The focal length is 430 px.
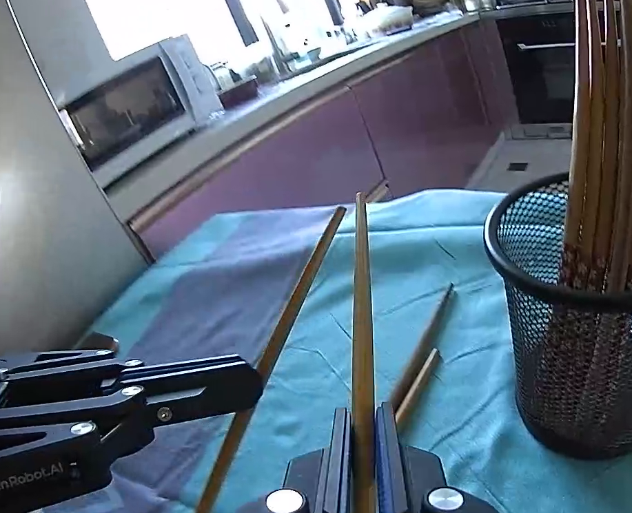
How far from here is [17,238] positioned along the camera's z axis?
45.2cm

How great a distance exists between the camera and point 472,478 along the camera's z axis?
0.156 m

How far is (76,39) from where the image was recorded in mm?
967

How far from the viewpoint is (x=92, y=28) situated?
3.296ft

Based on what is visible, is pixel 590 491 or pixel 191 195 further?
pixel 191 195

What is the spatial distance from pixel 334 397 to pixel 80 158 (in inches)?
20.05

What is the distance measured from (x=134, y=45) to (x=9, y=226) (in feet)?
3.753

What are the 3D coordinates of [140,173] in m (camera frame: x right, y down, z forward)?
(-0.346, -0.171, 0.775)

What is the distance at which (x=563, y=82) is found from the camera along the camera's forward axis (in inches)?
72.48

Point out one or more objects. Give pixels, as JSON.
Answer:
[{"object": "black mesh cup", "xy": [604, 335]}]

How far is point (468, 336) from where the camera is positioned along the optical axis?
0.217 meters

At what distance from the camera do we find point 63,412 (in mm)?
98

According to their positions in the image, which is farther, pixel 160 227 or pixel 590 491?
pixel 160 227

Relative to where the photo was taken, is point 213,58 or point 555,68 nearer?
point 213,58

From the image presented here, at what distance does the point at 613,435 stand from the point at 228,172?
0.806m

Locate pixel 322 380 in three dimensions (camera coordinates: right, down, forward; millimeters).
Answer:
(3, 70, 233)

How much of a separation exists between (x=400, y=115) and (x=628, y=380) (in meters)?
1.344

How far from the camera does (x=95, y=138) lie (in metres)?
0.786
